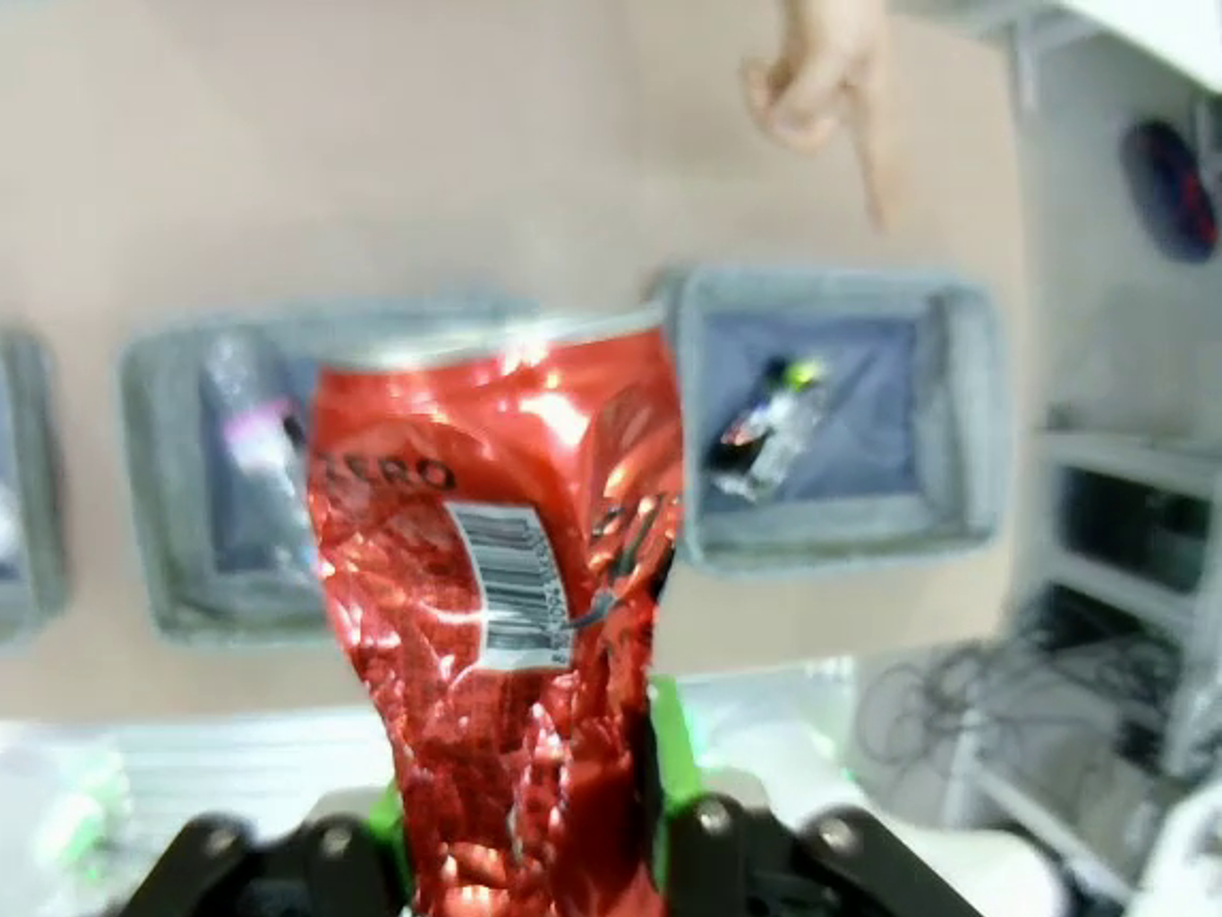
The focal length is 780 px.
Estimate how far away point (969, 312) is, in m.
0.549
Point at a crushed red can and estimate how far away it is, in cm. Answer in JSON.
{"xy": [493, 489], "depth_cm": 10.3}
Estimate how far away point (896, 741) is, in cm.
183.8
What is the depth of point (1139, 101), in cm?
153.4
